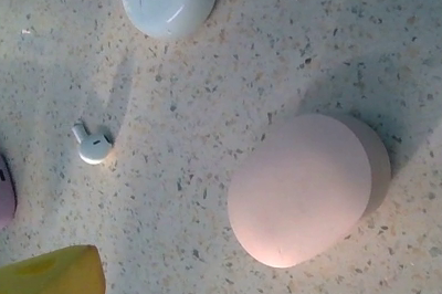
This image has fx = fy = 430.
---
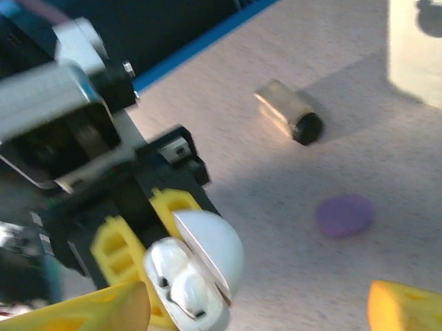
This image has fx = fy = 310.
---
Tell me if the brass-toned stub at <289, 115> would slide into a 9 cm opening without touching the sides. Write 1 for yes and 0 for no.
1
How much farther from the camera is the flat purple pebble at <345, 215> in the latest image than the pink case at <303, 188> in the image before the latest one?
18.5 cm
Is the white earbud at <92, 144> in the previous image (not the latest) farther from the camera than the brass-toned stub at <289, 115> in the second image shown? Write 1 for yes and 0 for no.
0
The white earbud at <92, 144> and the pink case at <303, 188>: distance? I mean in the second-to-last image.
13.8 cm
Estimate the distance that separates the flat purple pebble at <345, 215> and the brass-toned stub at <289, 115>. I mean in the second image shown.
14.7 cm
